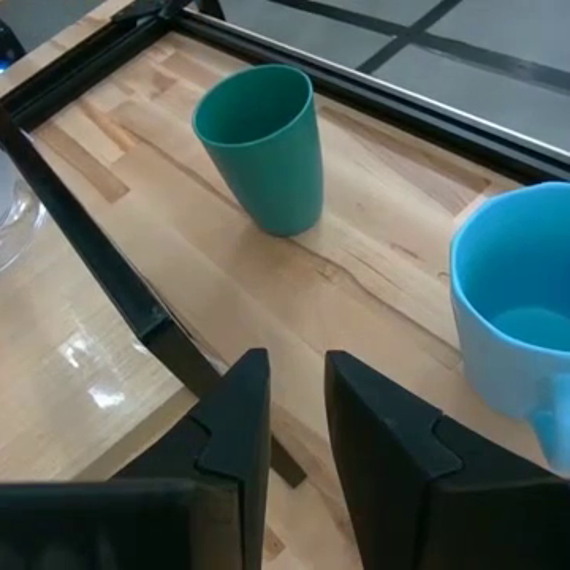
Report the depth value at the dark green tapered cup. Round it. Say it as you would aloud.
thirty-six centimetres
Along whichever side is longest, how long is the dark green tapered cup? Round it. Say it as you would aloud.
eleven centimetres
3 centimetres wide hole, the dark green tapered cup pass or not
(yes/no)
no
